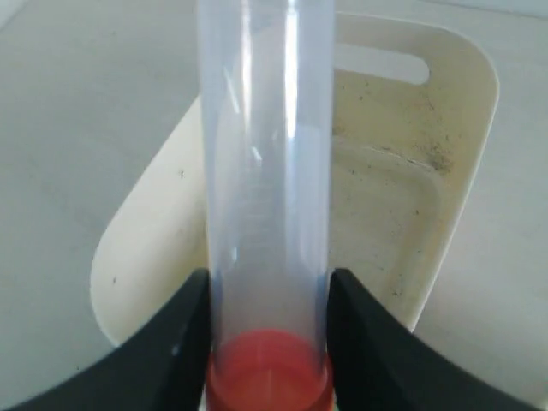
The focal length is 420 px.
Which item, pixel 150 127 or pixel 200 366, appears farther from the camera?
pixel 150 127

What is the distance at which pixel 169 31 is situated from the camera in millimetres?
562

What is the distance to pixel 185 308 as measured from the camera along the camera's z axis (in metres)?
0.092

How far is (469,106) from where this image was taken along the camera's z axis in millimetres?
266

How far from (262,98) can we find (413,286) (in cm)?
25.5

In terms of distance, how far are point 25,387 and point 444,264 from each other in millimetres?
370

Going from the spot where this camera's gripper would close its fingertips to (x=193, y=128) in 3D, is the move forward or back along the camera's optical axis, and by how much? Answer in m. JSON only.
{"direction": "forward", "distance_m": 0.165}

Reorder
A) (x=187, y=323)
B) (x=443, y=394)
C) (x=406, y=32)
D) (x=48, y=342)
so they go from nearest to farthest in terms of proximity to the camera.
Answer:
1. (x=443, y=394)
2. (x=187, y=323)
3. (x=406, y=32)
4. (x=48, y=342)

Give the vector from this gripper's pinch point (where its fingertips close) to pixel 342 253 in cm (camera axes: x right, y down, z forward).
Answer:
(5.7, 2.1, 22.2)

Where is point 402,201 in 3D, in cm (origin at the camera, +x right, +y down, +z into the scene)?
(10.7, 1.1, 35.1)

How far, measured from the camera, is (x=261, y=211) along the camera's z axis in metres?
0.111

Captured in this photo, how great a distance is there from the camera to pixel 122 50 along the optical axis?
56.9 cm

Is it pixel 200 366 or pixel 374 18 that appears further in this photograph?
pixel 374 18

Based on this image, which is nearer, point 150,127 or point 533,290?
point 533,290

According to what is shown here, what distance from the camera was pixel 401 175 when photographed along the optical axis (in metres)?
0.363

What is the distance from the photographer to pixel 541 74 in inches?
14.91

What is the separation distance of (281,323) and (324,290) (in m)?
0.018

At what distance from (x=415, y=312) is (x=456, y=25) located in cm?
34.9

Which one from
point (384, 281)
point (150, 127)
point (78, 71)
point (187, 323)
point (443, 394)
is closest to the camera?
point (443, 394)

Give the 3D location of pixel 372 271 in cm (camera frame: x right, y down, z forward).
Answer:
(7.7, 6.5, 32.8)

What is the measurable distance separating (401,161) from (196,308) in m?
0.308

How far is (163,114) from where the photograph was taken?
0.487 m

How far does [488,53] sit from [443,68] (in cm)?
17.5

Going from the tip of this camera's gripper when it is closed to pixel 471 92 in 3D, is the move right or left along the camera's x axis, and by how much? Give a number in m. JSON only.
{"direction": "right", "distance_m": 0.121}

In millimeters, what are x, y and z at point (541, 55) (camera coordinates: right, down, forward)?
(245, -121, 388)

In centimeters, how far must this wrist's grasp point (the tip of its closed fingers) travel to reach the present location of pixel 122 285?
16.4

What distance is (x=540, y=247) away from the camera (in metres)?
0.309
